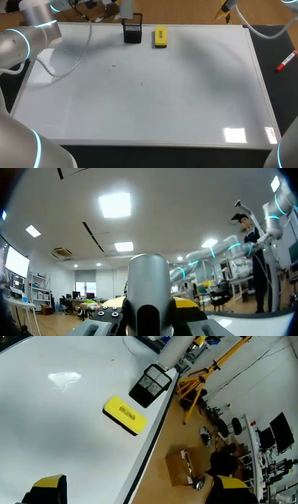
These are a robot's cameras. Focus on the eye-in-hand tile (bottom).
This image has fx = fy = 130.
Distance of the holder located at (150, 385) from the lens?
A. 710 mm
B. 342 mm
B. 342 mm
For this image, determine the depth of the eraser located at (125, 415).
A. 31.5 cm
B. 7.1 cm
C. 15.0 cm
A. 31.5 cm
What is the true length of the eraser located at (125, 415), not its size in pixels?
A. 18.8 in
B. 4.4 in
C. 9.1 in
B. 4.4 in
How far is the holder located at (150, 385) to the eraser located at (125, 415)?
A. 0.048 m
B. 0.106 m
B. 0.106 m
